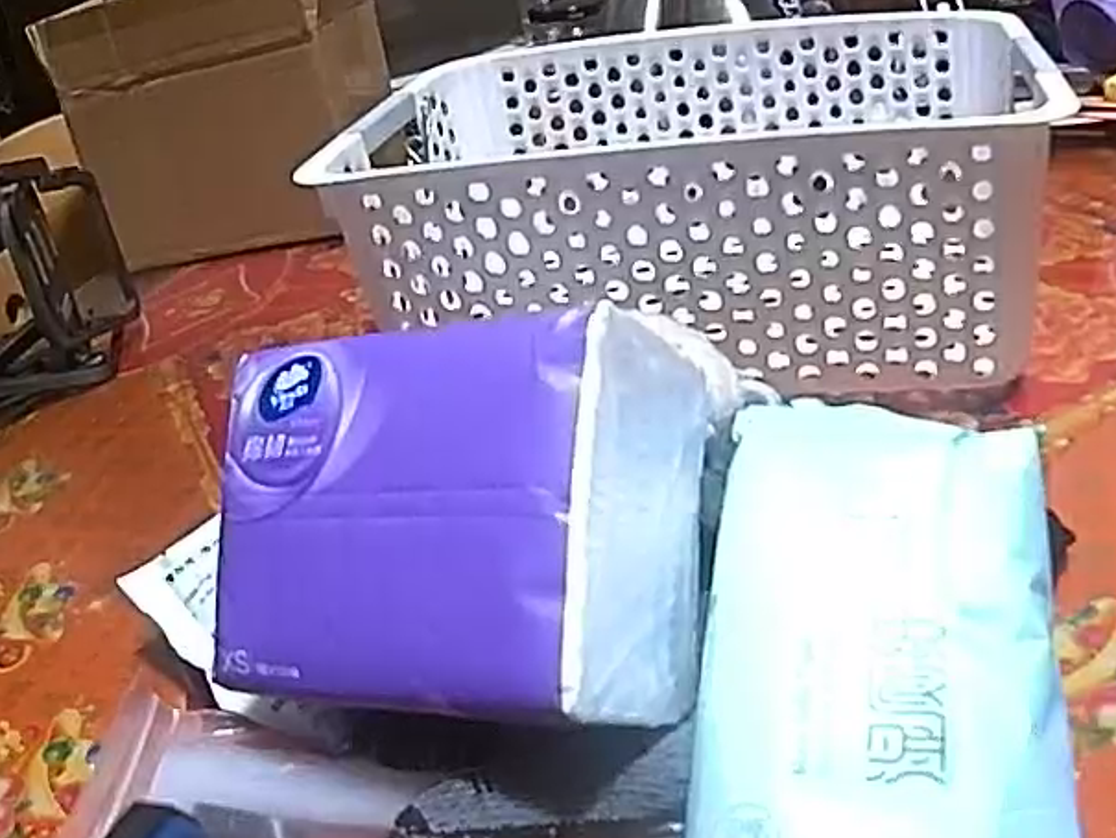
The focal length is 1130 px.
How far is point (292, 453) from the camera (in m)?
0.285
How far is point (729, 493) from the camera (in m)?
0.291
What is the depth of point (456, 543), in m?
0.257
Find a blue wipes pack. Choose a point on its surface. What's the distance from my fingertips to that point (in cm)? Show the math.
Where the fingertips would meet: pixel (701, 793), depth ~ 12.9 cm
Blue wipes pack: pixel (873, 711), depth ~ 24.9 cm
Forward = object depth - fingertip depth = 24.9 - 12.9 = 12.0 cm
Right of the fingertips ~ 4.0 cm
Down from the fingertips ~ 1.5 cm
Straight-line distance = sqrt(forward**2 + right**2 + down**2) = sqrt(12.0**2 + 4.0**2 + 1.5**2) = 12.7 cm
